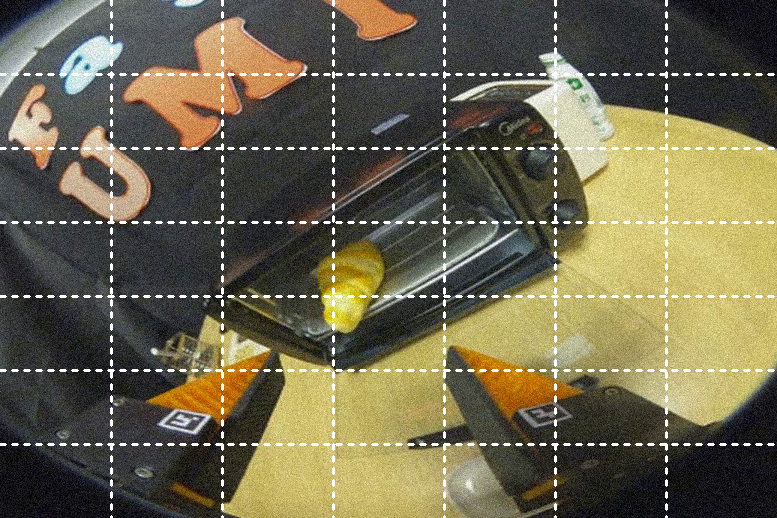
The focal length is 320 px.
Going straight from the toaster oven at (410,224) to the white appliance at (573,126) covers twenty-five centimetres.
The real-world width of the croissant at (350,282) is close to seven centimetres.
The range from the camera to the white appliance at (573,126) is twenty-eight centimetres.
